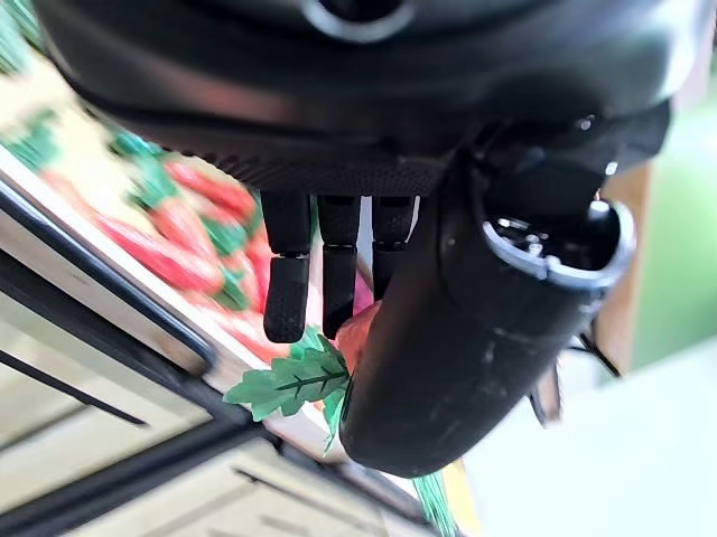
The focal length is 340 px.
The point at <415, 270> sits 6.0 cm from the camera.
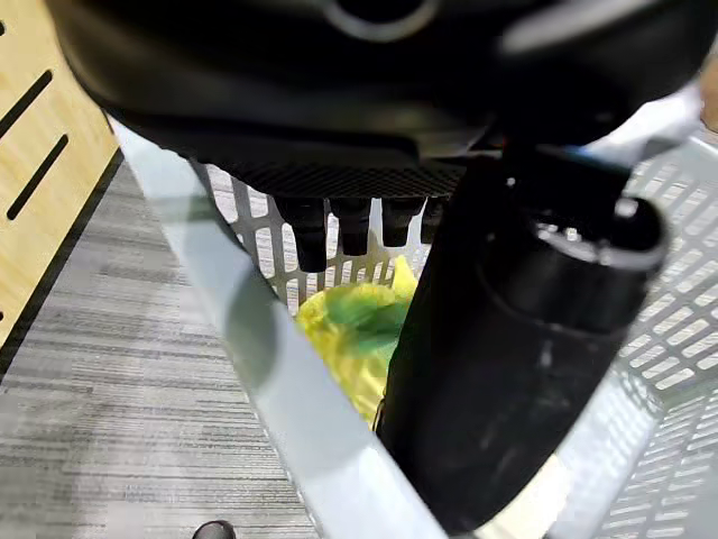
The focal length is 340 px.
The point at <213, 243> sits 9.3 cm from the camera.
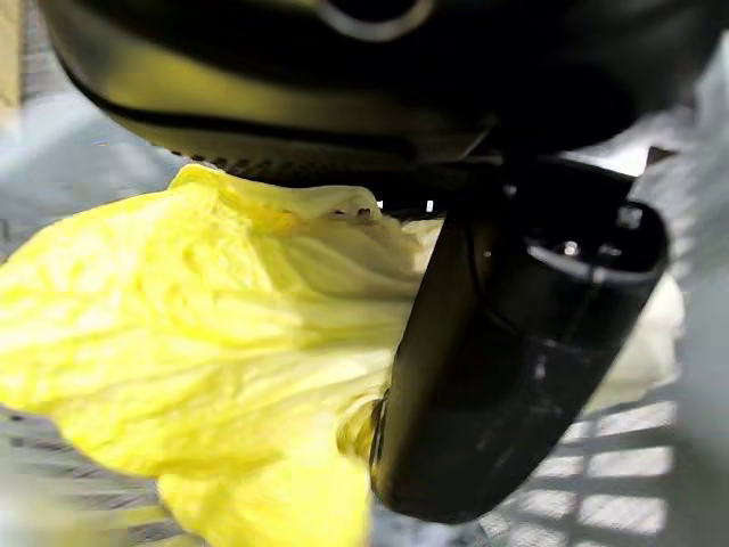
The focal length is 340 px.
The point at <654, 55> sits 3.5 cm from the camera.
